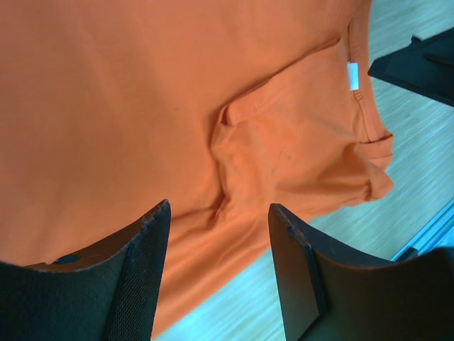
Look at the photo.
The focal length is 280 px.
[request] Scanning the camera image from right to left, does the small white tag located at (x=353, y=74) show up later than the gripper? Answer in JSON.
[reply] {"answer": "no"}
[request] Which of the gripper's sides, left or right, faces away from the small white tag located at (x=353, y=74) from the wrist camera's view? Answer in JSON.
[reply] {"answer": "left"}
